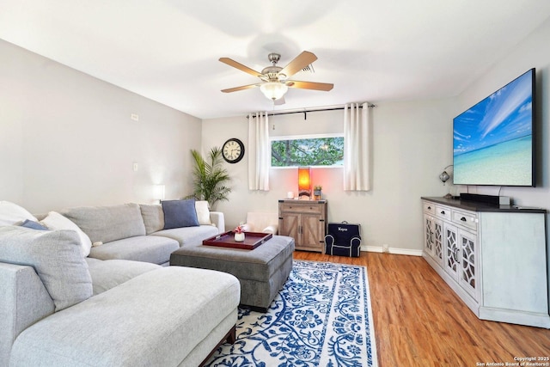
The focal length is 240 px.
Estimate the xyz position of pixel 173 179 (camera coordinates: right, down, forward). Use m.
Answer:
(-1.88, -0.08, 4.51)

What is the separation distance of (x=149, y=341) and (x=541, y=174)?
10.1 ft

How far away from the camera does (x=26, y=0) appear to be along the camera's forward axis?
180 cm

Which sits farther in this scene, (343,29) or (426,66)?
(426,66)

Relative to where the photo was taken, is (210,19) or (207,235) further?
(207,235)

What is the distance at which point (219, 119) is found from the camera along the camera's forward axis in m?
5.14

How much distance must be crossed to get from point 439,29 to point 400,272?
107 inches

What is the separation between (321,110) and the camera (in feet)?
14.6

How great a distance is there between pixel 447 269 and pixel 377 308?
3.85 ft

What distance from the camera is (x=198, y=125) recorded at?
5164 mm

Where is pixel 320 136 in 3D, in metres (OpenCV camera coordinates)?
(0.83, -0.87, 4.50)

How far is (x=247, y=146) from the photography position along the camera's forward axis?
491 centimetres

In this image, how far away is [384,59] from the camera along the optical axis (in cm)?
265

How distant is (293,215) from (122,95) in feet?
10.4

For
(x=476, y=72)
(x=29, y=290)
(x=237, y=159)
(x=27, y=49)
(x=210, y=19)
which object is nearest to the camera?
(x=29, y=290)

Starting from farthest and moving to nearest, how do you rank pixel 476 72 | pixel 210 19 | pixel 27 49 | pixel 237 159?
pixel 237 159
pixel 476 72
pixel 27 49
pixel 210 19

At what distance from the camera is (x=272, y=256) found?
7.56ft

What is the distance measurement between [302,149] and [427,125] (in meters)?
2.09

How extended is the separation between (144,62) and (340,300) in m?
3.29

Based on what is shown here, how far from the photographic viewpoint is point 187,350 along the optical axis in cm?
123

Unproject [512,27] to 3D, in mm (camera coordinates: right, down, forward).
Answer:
(2032, -1338, 2094)

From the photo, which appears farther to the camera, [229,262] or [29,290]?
[229,262]

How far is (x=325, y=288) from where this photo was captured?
2.71 meters
